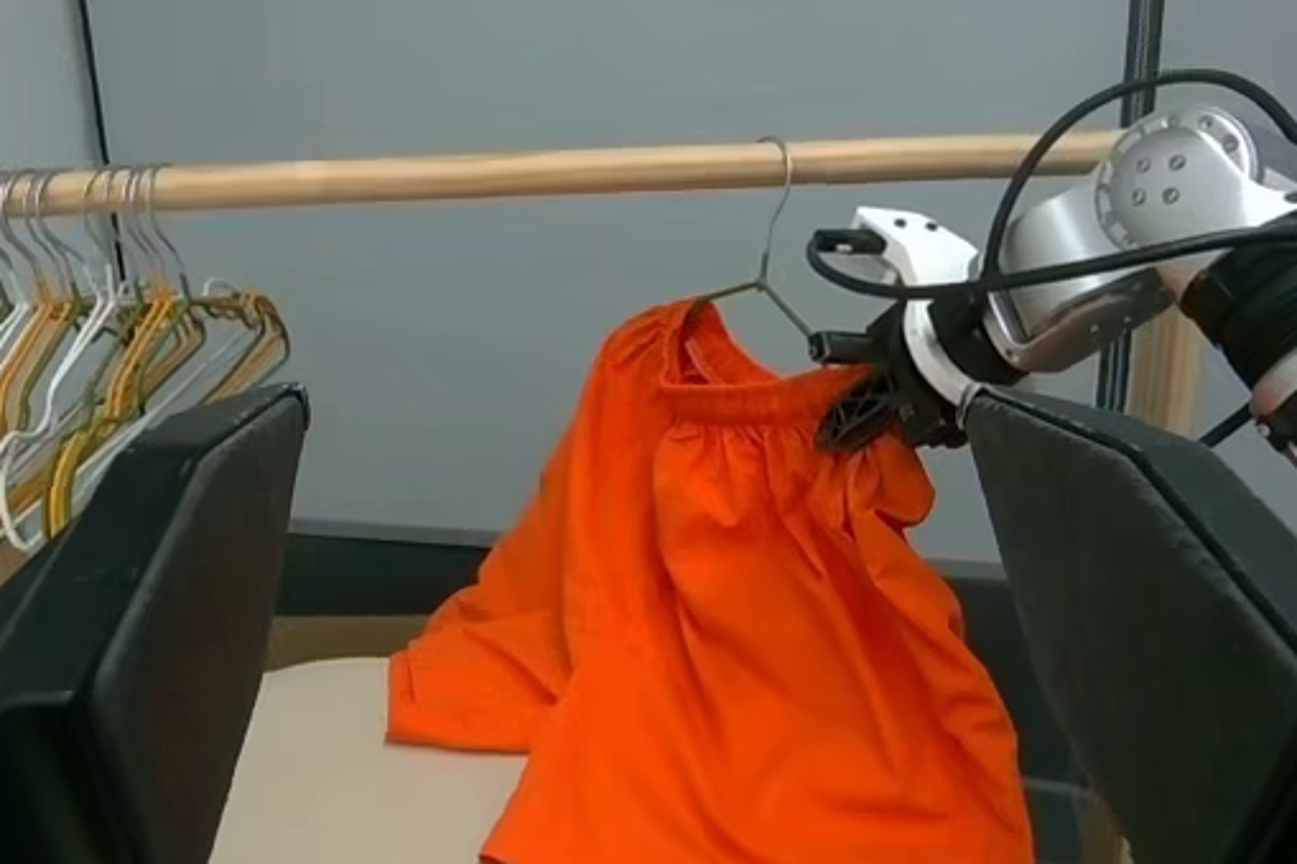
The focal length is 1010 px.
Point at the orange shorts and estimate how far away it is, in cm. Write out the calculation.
Pixel: (745, 623)
Endpoints: (522, 515), (1034, 854)
Size in pixels = sqrt((1034 - 522)^2 + (854 - 515)^2) = 614 px
Real size ≈ 36.8 cm
Depth = focal length * real size / size in pixels = 1010 * 36.8 / 614 = 60.5 cm
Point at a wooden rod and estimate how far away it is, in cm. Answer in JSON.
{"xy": [493, 174], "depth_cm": 62.5}
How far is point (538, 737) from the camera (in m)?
0.541
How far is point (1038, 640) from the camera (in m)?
0.092
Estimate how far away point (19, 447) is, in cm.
55.5
